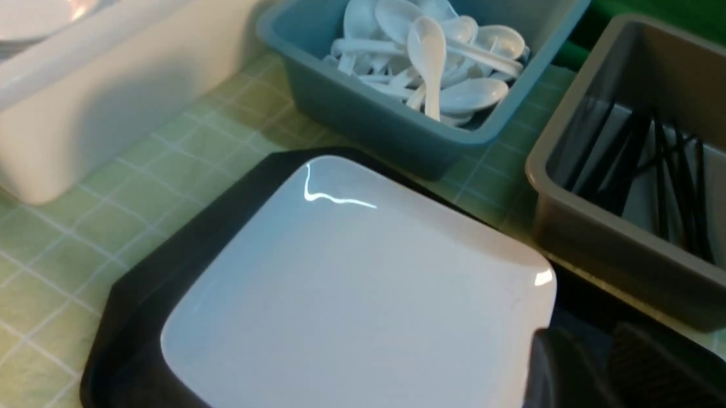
pixel (103, 43) depth value: 16.0 inches
pixel (603, 119) depth value: 22.5 inches
pixel (723, 253) depth value: 18.8 inches
pixel (659, 134) depth value: 22.1 inches
